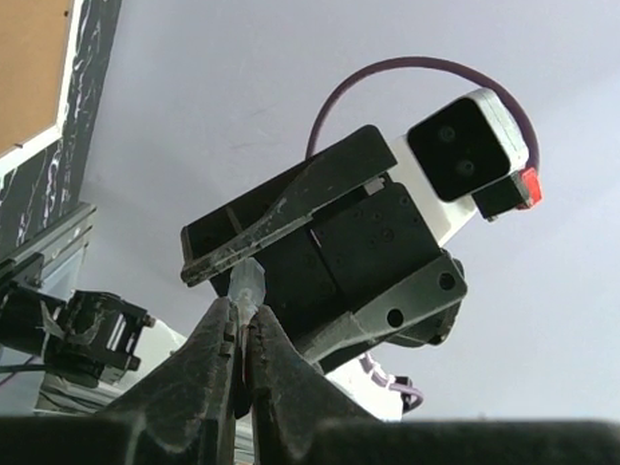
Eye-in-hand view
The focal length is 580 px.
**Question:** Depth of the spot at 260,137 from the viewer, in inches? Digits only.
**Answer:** 31.8

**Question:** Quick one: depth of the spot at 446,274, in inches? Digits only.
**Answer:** 10.7

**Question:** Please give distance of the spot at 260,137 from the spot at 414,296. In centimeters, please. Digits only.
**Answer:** 58.3

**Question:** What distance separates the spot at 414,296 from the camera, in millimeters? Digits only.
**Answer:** 258

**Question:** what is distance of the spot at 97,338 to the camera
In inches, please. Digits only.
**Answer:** 21.1

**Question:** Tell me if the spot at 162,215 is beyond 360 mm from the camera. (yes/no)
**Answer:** Yes

